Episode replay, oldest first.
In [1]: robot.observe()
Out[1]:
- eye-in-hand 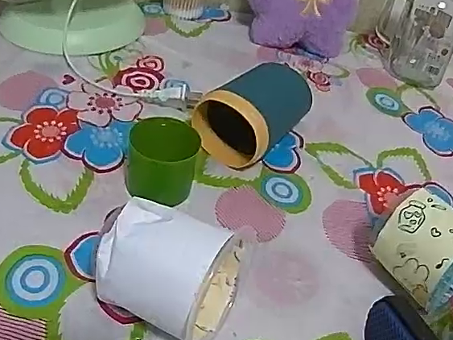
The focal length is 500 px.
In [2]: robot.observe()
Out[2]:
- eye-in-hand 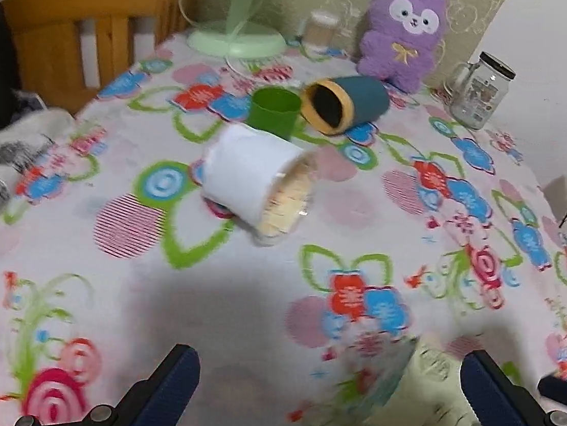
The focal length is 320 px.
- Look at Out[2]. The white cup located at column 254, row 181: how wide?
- 2.5 inches
